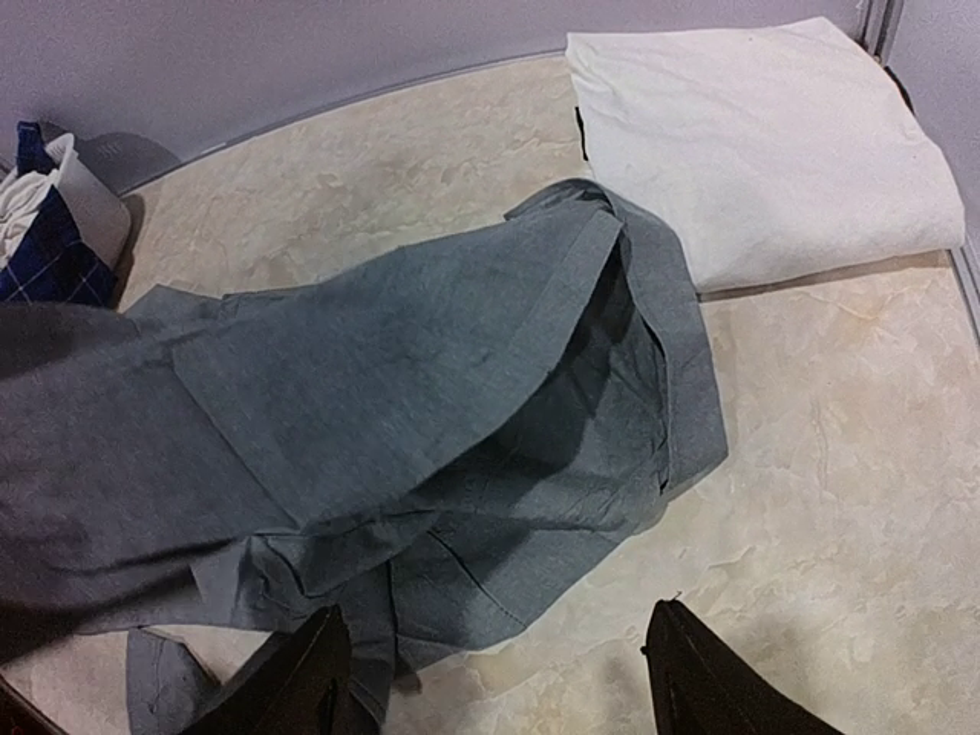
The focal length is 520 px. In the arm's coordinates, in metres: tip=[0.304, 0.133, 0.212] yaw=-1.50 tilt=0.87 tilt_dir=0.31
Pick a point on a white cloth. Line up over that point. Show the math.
White cloth: at (770, 141)
Where the gripper would land: (598, 592)
Gap right in the picture ≈ 0.159 m
Gap up in the picture ≈ 0.272 m
Picture right, in the arm's axes = (cos(yaw), sin(yaw)) = (cos(-1.50), sin(-1.50)) = (0.071, -0.997)
Picture up, in the arm's axes = (-sin(yaw), cos(yaw)) = (0.997, 0.071)
Move = gap right × picture right + gap up × picture up = 0.159 × (0.071, -0.997) + 0.272 × (0.997, 0.071) = (0.282, -0.139) m
New position = tip + move = (0.304, 0.133) + (0.282, -0.139) = (0.586, -0.006) m
Length of the move = √(0.282² + (-0.139)²) = 0.314 m
Already lined up (within 0.02 m)? 0.314 ≥ 0.02, so no
